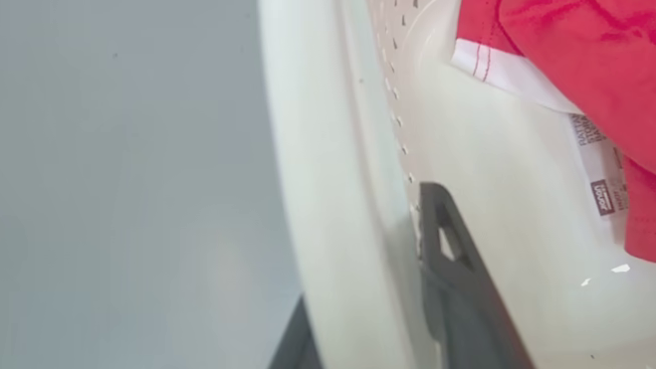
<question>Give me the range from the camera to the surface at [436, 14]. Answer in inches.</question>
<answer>8.2 inches from the camera.</answer>
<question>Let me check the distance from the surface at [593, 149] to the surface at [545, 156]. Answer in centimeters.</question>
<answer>I get 2.1 centimeters.</answer>
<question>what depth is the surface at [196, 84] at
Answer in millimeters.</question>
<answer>The camera is 241 millimeters from the surface at [196, 84].</answer>
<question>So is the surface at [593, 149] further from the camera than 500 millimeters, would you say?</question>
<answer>nope</answer>
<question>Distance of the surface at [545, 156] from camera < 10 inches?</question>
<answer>yep</answer>
